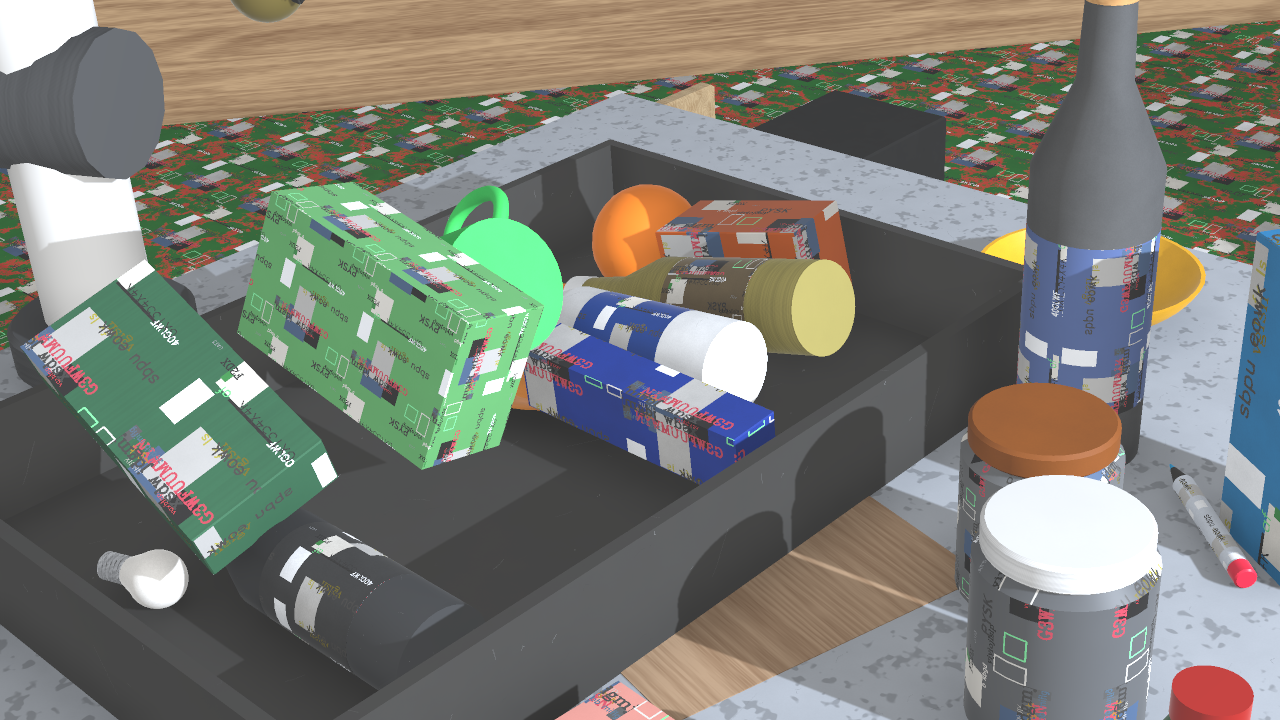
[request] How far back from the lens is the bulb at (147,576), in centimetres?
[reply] 93 centimetres.
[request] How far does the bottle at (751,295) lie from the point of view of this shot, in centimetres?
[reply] 105 centimetres.
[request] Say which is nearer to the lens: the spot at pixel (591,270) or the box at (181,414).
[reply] The box at (181,414).
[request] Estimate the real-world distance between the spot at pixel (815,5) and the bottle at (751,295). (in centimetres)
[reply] 335 centimetres.
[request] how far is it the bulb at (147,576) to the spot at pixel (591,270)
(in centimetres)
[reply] 48 centimetres.
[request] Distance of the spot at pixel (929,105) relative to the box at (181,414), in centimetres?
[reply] 332 centimetres.
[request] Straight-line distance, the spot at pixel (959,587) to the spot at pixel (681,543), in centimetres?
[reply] 16 centimetres.
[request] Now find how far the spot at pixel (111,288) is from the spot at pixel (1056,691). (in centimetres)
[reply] 56 centimetres.
